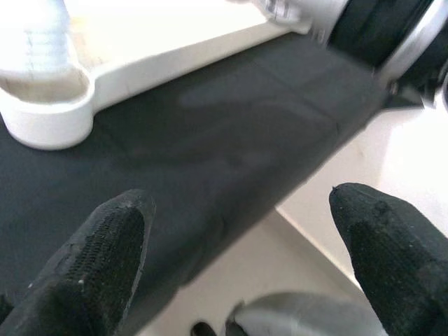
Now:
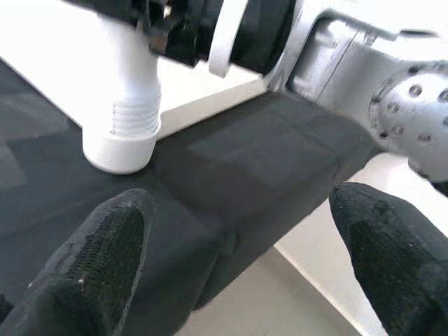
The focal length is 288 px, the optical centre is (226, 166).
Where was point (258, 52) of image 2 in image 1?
moved
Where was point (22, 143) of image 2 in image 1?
out of view
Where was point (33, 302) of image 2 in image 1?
on the gripper
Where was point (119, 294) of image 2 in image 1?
on the gripper
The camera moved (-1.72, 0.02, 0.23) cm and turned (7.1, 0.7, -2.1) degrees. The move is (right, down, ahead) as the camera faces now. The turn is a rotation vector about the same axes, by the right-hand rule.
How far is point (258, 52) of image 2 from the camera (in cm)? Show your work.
Match in image 1: it moved, so can't triangulate
Estimated depth ≈ 14.2 cm
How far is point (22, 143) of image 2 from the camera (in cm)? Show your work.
Match in image 1: out of view, so can't triangulate
Estimated depth ≈ 21.7 cm
